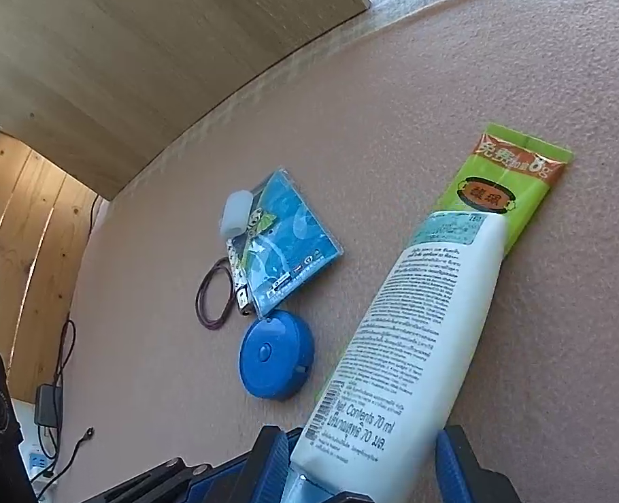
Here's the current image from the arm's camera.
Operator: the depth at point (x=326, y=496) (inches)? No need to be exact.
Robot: 4 in, roughly.
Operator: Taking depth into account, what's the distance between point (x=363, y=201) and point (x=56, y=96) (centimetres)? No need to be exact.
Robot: Estimated: 50 cm.
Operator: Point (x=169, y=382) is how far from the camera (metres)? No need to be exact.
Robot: The camera is 0.32 m from point (x=169, y=382).
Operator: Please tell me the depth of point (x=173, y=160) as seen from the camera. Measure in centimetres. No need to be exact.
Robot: About 50 cm.
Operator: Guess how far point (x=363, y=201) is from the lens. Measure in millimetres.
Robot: 233 mm or so.
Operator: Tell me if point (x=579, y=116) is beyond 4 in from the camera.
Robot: Yep.
